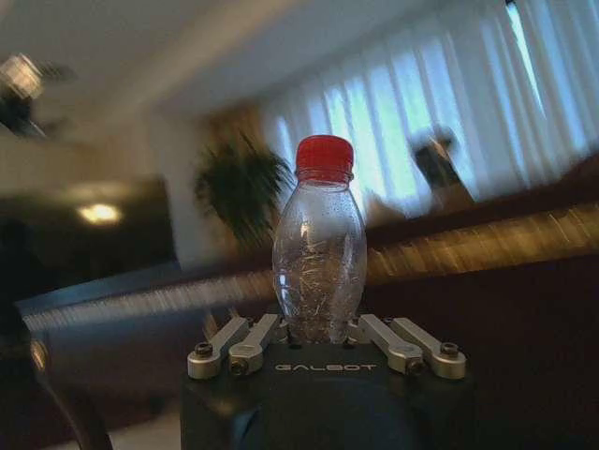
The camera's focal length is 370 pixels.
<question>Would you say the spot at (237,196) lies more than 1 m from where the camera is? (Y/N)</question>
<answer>Y</answer>
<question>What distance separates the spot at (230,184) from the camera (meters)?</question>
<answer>about 2.31 m</answer>
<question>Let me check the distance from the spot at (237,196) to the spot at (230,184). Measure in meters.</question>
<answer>about 0.09 m</answer>
